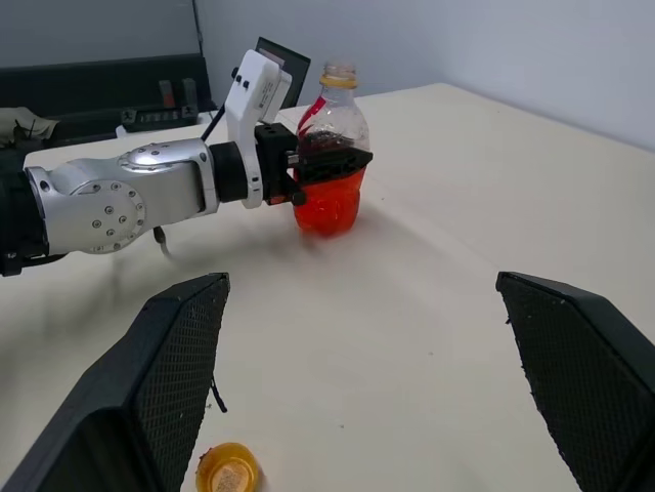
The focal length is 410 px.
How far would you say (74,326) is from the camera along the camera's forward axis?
30.8 cm

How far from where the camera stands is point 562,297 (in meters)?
0.08

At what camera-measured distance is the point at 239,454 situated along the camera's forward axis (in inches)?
8.87

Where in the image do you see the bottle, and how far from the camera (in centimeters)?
(330,207), 38.3 centimeters

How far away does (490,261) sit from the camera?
371 mm

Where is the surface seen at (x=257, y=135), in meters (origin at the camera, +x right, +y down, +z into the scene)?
(-0.057, -0.092, 0.327)

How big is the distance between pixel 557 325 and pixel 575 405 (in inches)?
0.57

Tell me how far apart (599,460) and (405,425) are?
189 millimetres

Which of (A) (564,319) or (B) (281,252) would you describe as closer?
(A) (564,319)

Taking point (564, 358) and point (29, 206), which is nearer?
point (564, 358)

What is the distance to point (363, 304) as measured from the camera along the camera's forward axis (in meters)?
0.33

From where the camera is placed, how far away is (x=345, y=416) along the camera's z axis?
24.7cm

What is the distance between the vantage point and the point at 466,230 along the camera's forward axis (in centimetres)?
41.3

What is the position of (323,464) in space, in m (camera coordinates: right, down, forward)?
(-0.002, 0.121, 0.224)

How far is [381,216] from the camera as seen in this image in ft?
1.43

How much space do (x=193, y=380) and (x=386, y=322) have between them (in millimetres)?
247

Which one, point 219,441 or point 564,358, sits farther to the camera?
point 219,441
